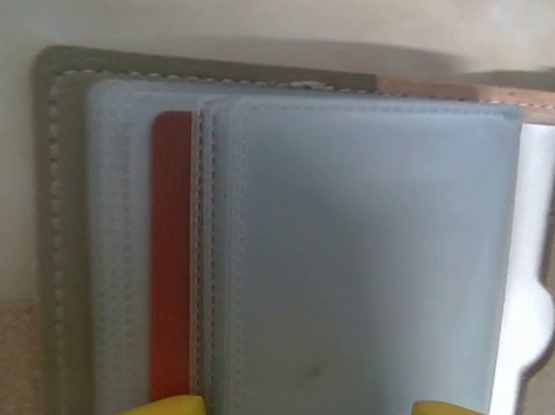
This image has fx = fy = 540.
Prompt: Kindly provide the distance between the spot at pixel <438, 35> and the reddish-orange credit card at <170, 252>. (in cm)
Response: Around 6.7 cm.

Prompt: So how far is the spot at pixel <301, 320> from the spot at pixel <289, 187> (cm)?
Response: Around 2.3 cm.

Prompt: What's the depth of the reddish-orange credit card at <170, 252> in this frame (cm)?
Response: Around 8.7 cm.

Prompt: how far between the spot at pixel <398, 185> and the sleeves at <353, 267>
(in cm)
Response: Around 1.6 cm.

Prompt: Find the depth of the sleeves at <353, 267>. (in cm)
Response: Around 9.2 cm.

